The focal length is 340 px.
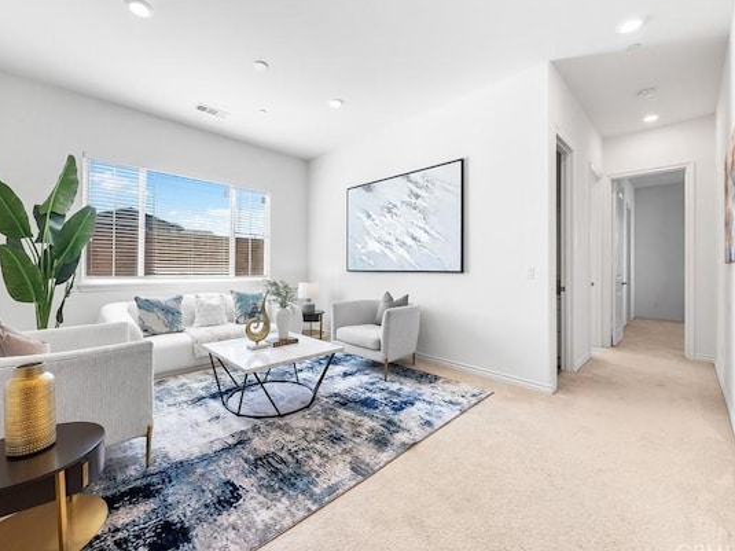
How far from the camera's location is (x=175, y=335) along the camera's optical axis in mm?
3453

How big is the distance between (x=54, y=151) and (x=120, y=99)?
859 millimetres

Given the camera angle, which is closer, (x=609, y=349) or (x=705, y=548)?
(x=705, y=548)

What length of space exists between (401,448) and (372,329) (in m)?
1.71

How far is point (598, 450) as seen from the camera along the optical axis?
2221 millimetres

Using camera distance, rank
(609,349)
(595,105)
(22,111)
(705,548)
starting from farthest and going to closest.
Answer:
(609,349)
(595,105)
(22,111)
(705,548)

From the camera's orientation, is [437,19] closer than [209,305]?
Yes

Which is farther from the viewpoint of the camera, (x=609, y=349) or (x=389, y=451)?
(x=609, y=349)

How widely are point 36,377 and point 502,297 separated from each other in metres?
3.43

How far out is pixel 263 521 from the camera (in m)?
1.49

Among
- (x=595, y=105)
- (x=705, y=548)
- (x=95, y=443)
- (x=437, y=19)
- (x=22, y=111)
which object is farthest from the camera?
(x=595, y=105)

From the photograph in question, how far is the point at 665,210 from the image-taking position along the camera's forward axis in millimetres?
7483

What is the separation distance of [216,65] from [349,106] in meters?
1.47

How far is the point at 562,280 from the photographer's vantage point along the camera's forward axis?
154 inches

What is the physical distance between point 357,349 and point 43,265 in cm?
285

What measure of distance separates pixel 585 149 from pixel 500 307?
90.9 inches

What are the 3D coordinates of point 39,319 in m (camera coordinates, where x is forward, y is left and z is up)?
(2.43, 2.57, -0.34)

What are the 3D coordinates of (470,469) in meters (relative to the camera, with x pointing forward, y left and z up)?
(1.96, -0.56, -1.08)

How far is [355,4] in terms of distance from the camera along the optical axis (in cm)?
229

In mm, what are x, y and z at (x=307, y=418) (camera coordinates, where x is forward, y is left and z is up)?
(2475, 460, -1052)

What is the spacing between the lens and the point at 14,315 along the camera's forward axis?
115 inches

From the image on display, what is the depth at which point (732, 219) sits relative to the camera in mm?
2560

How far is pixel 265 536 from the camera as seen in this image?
4.60 ft
